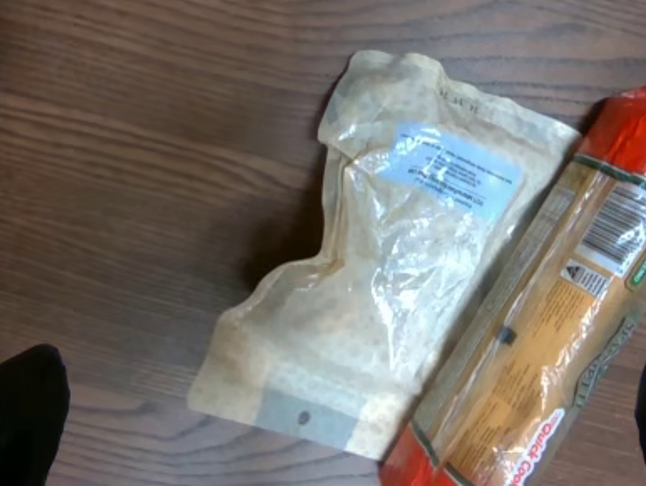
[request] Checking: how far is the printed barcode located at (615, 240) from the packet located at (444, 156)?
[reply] Roughly 9.5 centimetres in a straight line.
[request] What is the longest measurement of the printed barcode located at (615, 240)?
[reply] Approximately 4.2 centimetres.
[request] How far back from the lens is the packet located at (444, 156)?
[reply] Close to 28.5 centimetres.
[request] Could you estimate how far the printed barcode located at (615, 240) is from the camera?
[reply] I'd say 27.1 centimetres.
